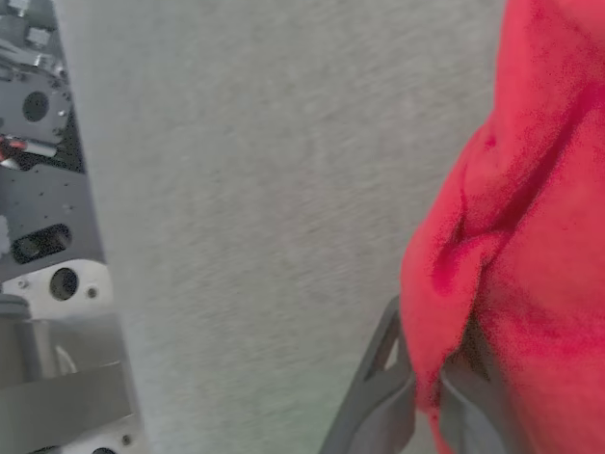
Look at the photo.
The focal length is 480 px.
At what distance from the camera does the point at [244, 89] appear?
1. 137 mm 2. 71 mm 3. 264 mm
1. 137 mm

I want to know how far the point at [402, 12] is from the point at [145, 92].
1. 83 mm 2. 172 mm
1. 83 mm

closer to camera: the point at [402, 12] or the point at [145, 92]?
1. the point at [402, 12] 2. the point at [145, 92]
1. the point at [402, 12]

